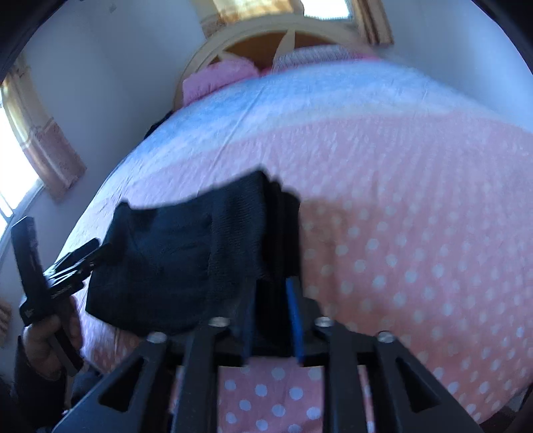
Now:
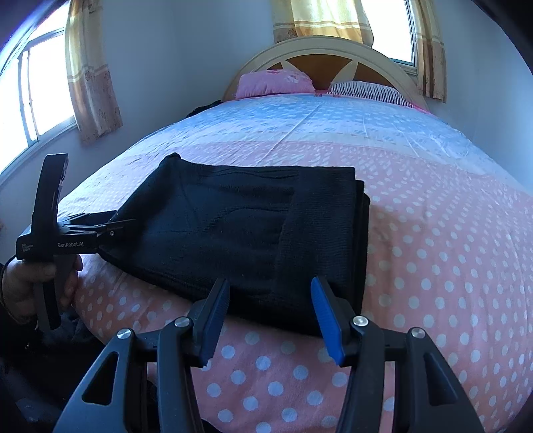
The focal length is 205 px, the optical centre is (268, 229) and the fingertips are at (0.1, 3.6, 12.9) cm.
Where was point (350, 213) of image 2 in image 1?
[260, 229]
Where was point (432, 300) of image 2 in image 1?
[389, 298]
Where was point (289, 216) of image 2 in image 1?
[213, 247]
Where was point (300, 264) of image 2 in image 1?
[229, 295]
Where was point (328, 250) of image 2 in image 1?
[249, 274]
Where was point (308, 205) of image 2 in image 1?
[225, 232]
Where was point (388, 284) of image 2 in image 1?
[333, 292]
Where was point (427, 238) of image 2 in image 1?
[379, 222]
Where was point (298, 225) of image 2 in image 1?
[221, 255]
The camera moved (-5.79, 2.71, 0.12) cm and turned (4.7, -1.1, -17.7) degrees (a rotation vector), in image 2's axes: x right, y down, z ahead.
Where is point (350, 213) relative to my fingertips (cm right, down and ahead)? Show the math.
Match in image 1: (260, 229)
Lens distortion: small
Without the rotation = (260, 229) rotated by (-4.7, 1.1, 17.7) degrees = (262, 244)
Disparity in x = 262 − 350 = -88 px
Pixels from centre = 262 − 268 = -6 px
Depth = (focal length × move right − pixels from centre × move ahead) ÷ disparity = (205 × (-5.79) − (-6) × 0.12) ÷ (-88) = (-1186.95 − (-0.72)) ÷ (-88) = -1186.23 ÷ (-88) = 13.5 cm
Right of the camera ≈ 5.7 cm
Down from the camera ≈ -1.2 cm
From the fingertips = (right, down, depth) − fingertips = (5.7, -1.2, 13.5) − (0.1, 3.6, 12.9) = (5.6, -4.8, 0.6) cm
Between the fingers? no
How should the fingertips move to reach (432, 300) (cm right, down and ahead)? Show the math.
Match in image 1: (389, 298)
Lens distortion: too large to triangulate
Estimated depth ≈ 11.0 cm
Right of the camera ≈ 12.3 cm
Down from the camera ≈ 5.3 cm
From the fingertips = (right, down, depth) − fingertips = (12.3, 5.3, 11.0) − (0.1, 3.6, 12.9) = (12.2, 1.7, -1.9) cm
Between the fingers? no
